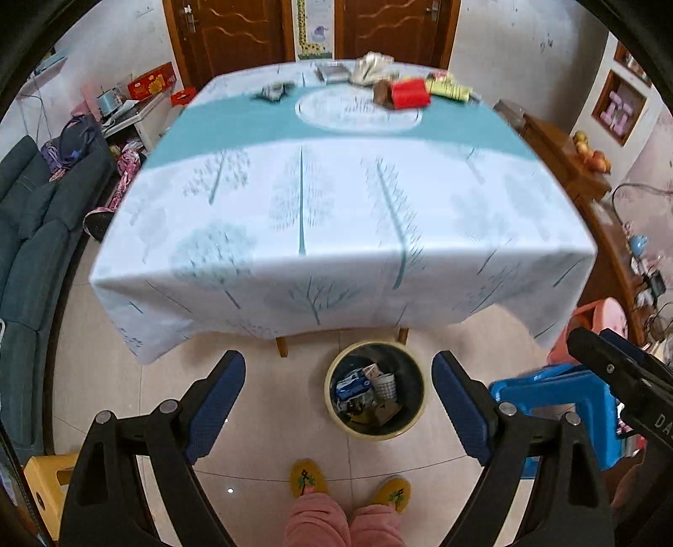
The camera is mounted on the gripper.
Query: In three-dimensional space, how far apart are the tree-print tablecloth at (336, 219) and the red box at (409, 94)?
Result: 28.1 centimetres.
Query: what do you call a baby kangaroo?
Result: a baby kangaroo is called a joey.
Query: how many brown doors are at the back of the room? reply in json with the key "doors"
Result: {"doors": 2}
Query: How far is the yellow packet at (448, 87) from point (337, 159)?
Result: 36.3 centimetres.
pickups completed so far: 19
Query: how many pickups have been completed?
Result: 19 pickups have been completed so far.
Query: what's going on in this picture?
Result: it's a view down into a living room with a cloth-covered table, a bin on the tiled floor, a dark sofa on the left and someone's feet at the bottom, with black gripper fingers on both sides.
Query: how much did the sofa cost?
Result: i can't tell the sofa's price from a photo.
